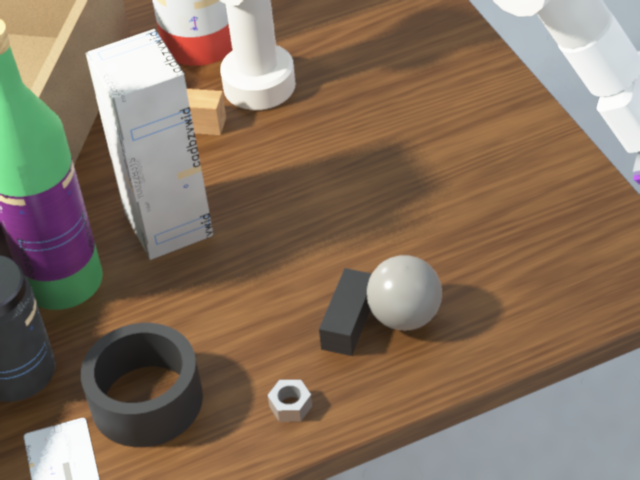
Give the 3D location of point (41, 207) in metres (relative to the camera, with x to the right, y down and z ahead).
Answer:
(-0.241, -0.028, 1.245)

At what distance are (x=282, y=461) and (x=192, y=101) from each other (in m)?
0.433

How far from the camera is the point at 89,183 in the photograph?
1.454m

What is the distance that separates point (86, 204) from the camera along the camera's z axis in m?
1.434

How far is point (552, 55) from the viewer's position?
109.63 inches

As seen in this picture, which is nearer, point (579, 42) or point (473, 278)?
point (579, 42)

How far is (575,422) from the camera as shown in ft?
7.207

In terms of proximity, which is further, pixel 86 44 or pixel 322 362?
pixel 86 44

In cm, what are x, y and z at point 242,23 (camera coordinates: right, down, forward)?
(-7.8, -21.7, 144.5)

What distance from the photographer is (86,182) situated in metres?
1.456

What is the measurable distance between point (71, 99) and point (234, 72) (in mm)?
173

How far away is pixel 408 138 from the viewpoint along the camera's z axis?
1466mm

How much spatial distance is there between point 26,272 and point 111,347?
124 mm

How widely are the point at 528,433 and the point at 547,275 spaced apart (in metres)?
0.907

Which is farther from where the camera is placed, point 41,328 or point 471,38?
point 471,38

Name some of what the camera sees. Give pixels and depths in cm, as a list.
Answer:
- nut (286, 392): 124.7 cm
- ball (404, 292): 124.8 cm

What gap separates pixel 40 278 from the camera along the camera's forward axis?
1310 millimetres

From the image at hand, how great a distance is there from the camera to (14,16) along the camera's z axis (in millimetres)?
1604
